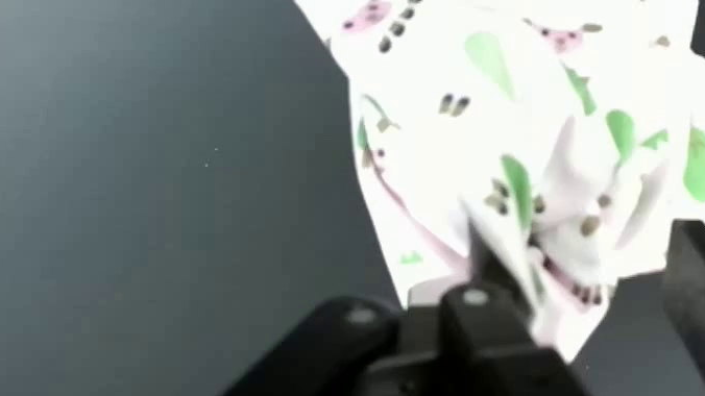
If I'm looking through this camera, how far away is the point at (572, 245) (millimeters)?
The camera is 166 millimeters from the point at (572, 245).

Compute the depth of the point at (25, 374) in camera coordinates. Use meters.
The camera is 0.526 meters from the point at (25, 374).

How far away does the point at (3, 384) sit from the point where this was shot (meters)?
It's 0.530 meters away.

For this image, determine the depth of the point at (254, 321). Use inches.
The depth is 19.6 inches.

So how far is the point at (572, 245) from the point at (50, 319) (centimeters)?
Close to 41.7 centimeters.

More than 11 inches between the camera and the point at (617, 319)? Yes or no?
yes

